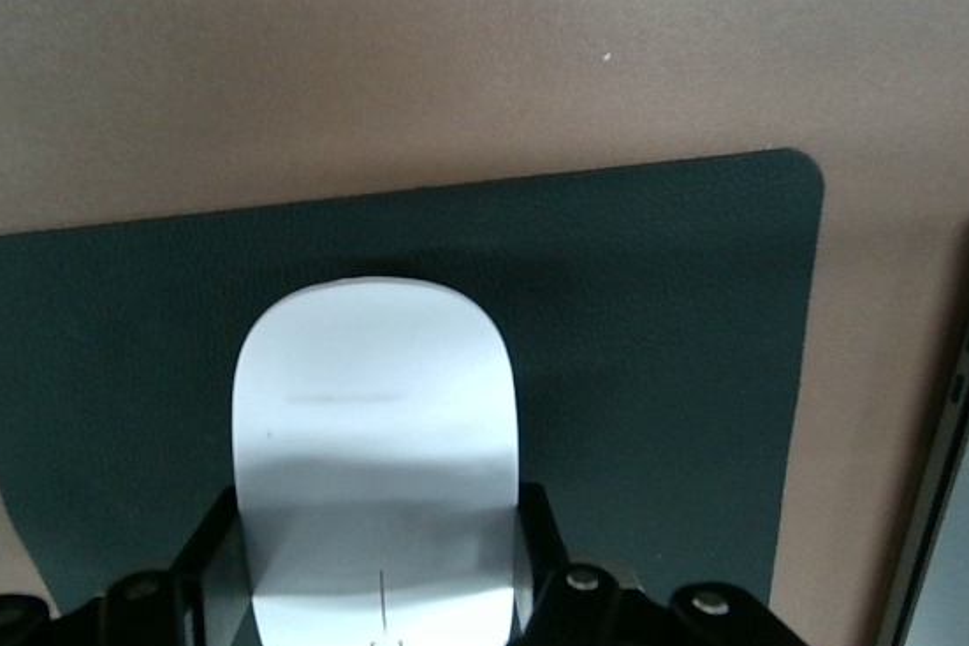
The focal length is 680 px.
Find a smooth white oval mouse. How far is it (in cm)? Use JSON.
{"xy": [373, 430], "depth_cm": 14.3}
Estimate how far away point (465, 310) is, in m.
0.141
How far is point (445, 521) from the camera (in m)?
0.149
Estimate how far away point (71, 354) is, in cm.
16.3
